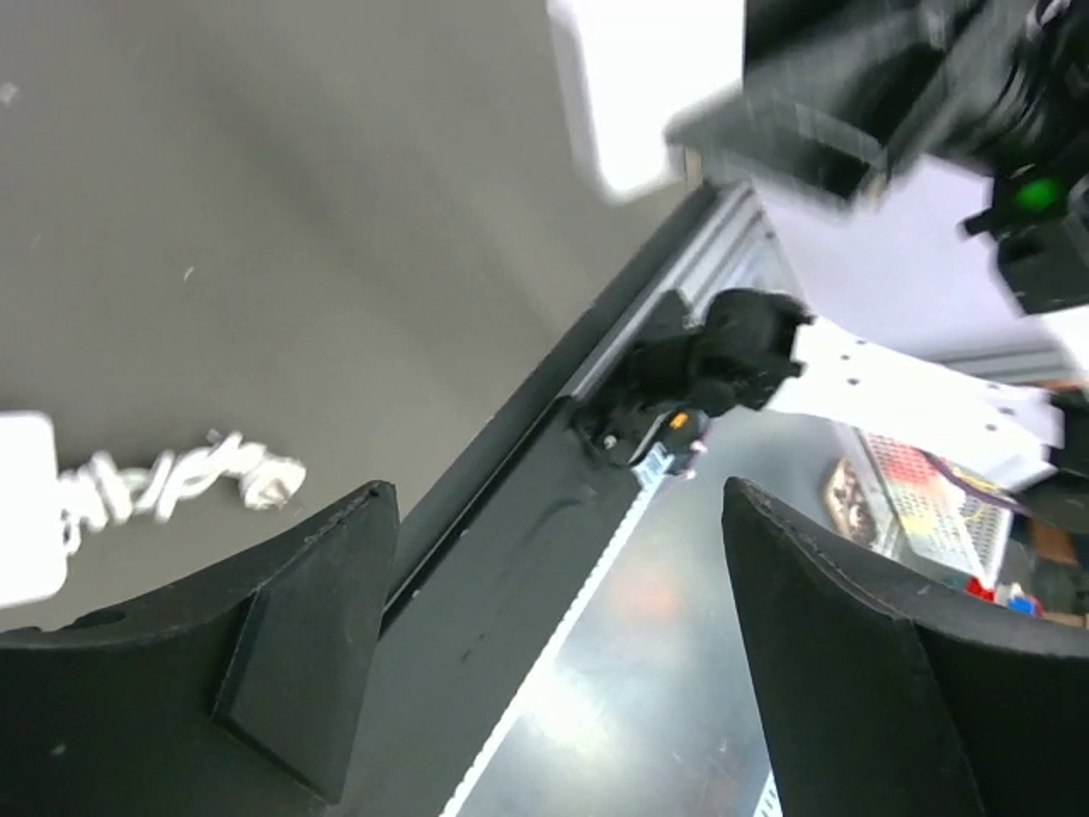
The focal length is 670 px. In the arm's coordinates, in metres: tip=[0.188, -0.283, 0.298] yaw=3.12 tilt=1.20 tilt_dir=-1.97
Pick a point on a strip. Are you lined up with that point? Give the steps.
Strip: at (24, 511)
Where the gripper would land if lowered straight down: (207, 515)
Error right in the picture ≈ -0.080 m
Error up in the picture ≈ 0.000 m
Picture right, in the arm's axes = (cos(yaw), sin(yaw)) = (cos(3.12), sin(3.12)) = (-1.000, 0.022)
Picture up, in the arm's axes = (-sin(yaw), cos(yaw)) = (-0.022, -1.000)
Move = error right × picture right + error up × picture up = -0.080 × (-1.000, 0.022) + 0.000 × (-0.022, -1.000) = (0.080, -0.002) m
New position = tip + move = (0.188, -0.283) + (0.080, -0.002) = (0.268, -0.285) m
Length of the move = √(0.080² + (-0.002)²) = 0.080 m
Lined up (within 0.02 m)? 0.080 ≥ 0.02, so no
